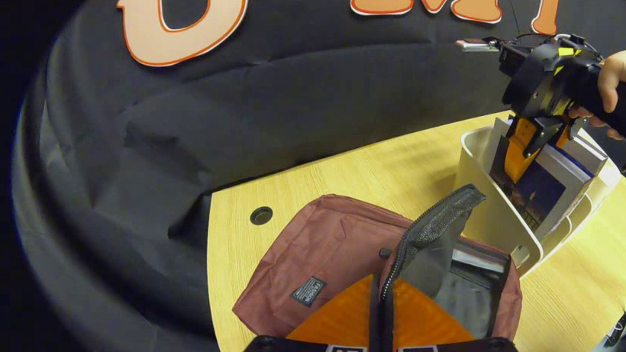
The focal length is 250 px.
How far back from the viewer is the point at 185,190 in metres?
0.584

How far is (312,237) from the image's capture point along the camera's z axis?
352 millimetres

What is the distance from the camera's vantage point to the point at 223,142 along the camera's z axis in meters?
0.530

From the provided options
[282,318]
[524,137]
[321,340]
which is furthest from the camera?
[282,318]

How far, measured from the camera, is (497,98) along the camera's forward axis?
56.0 cm

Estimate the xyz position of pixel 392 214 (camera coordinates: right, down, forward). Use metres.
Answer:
(0.118, 0.066, 0.348)

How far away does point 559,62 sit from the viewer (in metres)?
0.099

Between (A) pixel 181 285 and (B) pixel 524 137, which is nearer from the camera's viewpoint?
(B) pixel 524 137

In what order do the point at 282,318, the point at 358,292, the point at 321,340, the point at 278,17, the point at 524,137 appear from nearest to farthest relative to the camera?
the point at 321,340 < the point at 358,292 < the point at 524,137 < the point at 282,318 < the point at 278,17

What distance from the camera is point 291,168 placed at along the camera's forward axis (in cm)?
64.6

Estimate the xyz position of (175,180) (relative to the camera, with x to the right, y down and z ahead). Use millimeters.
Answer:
(-359, 10, 557)

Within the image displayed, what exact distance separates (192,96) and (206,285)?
483 millimetres

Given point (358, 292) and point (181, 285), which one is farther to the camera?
point (181, 285)

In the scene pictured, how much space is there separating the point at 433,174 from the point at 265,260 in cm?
41.9

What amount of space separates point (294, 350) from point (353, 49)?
1.619 feet

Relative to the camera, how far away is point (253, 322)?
9.31 inches

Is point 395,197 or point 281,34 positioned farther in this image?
point 395,197

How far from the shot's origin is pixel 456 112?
58.9 centimetres

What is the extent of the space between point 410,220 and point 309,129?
33.3 cm

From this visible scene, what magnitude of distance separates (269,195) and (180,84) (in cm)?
36.2

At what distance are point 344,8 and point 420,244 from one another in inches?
17.23

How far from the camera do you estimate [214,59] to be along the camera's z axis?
0.379 metres

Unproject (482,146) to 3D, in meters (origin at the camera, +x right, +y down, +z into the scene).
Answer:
(0.301, -0.064, 0.361)
